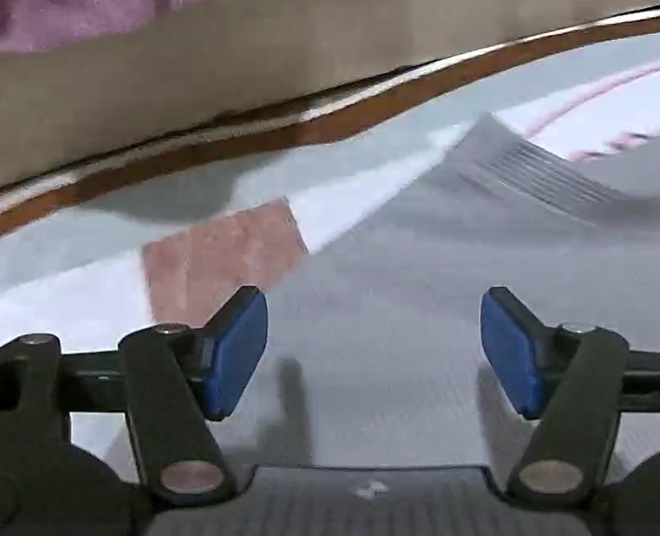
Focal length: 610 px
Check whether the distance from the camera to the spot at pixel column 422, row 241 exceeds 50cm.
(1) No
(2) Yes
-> (1)
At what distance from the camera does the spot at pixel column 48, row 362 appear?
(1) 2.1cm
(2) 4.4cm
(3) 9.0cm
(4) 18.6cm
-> (3)
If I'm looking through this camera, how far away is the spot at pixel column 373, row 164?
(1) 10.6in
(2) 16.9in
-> (1)
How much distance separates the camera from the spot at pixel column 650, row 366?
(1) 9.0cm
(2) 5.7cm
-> (1)
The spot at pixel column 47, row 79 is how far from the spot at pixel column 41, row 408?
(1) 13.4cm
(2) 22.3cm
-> (2)
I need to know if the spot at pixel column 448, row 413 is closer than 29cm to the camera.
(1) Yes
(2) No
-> (1)
